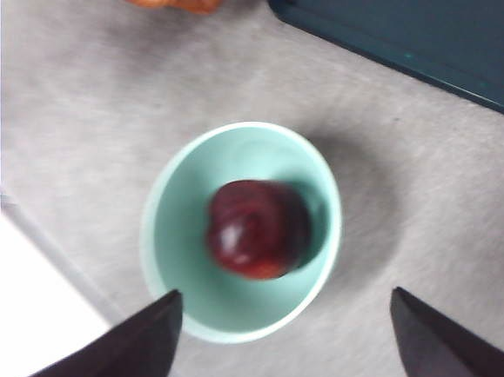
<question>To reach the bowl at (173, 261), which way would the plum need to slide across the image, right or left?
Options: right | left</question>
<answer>left</answer>
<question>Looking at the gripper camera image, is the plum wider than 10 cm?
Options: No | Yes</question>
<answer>No</answer>
